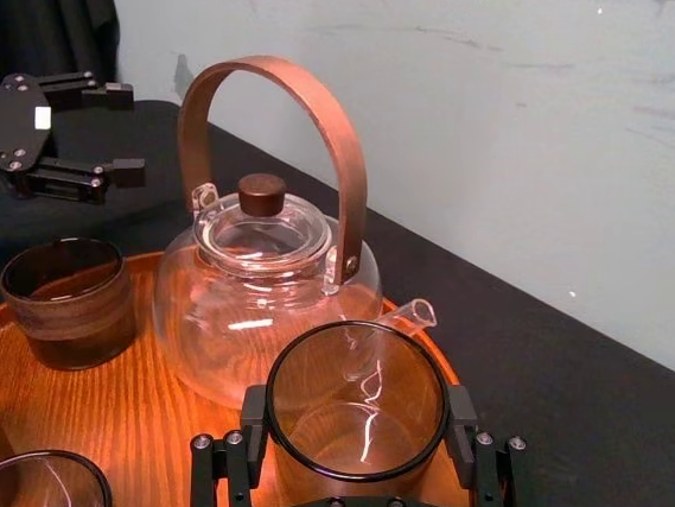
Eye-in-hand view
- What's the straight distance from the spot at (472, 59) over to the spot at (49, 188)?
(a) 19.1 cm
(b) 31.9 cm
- b
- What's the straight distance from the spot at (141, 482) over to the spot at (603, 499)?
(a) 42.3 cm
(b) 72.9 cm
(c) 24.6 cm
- c
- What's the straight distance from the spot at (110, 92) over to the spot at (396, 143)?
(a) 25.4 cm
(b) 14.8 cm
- a
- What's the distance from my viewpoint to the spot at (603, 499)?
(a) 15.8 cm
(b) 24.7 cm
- b
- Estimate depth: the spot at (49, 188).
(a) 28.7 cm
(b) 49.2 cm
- a
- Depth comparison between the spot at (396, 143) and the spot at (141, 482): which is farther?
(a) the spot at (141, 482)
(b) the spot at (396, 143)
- b
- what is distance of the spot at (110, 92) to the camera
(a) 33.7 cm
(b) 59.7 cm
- a
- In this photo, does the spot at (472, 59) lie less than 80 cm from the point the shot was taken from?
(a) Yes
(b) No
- a
